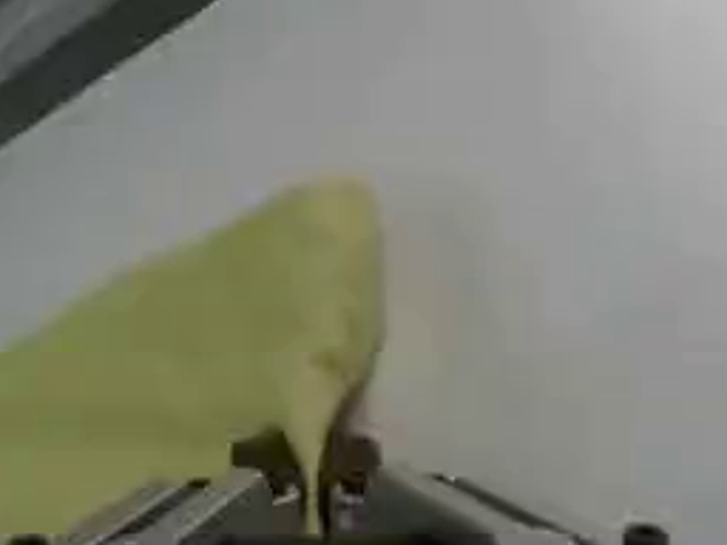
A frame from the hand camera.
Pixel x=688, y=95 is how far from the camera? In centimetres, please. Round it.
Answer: Around 23 cm.
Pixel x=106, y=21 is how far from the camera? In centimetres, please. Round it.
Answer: Around 130 cm.
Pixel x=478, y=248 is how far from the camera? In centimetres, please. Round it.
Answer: Around 24 cm.
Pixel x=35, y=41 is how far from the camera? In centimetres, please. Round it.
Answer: Around 95 cm.
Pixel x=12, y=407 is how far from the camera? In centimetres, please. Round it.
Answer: Around 30 cm.
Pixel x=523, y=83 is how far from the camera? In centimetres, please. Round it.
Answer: Around 28 cm.
